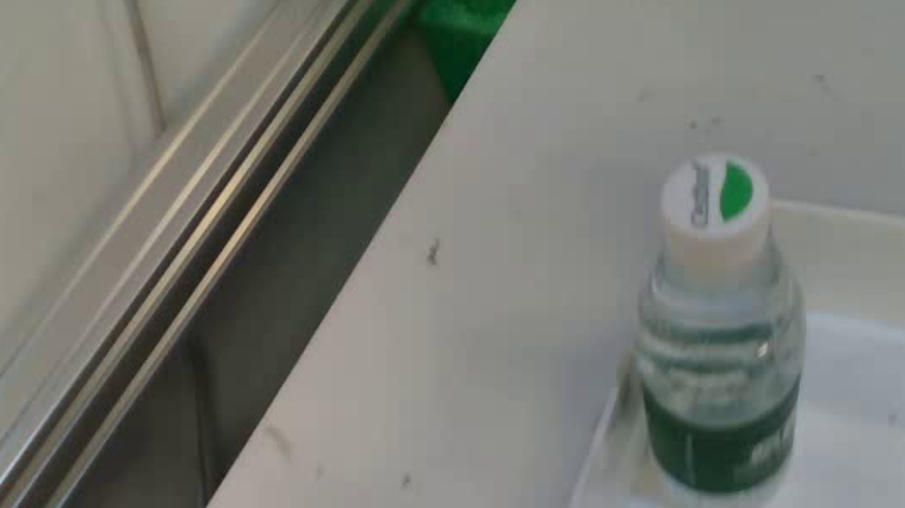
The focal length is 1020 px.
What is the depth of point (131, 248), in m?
0.637
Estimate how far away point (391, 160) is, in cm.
91.7
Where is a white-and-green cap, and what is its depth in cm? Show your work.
Pixel: (713, 206)
Endpoints: (715, 153), (715, 282)
Size in the image = 282 - 153 = 129 px
Real size ≈ 3.9 cm
Depth = focal length × real size / size in the image = 1020 × 3.9 / 129 = 30.8 cm
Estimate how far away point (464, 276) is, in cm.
55.7
